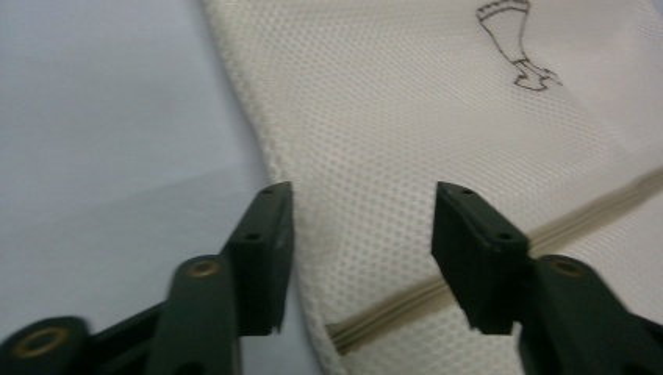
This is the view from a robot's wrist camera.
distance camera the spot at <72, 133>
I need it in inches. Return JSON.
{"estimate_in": 5.0}

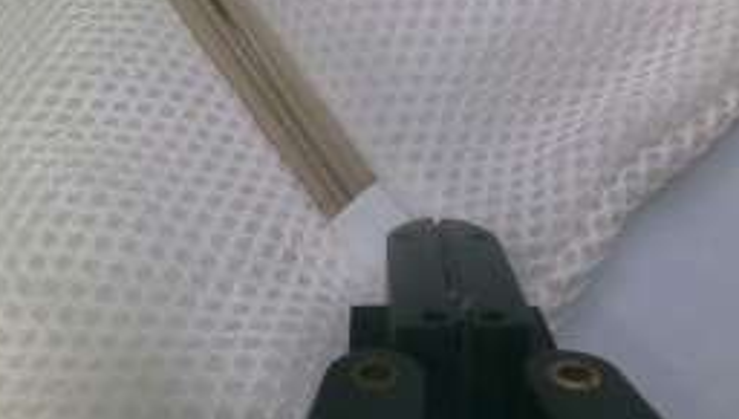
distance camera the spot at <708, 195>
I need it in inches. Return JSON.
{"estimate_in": 4.9}

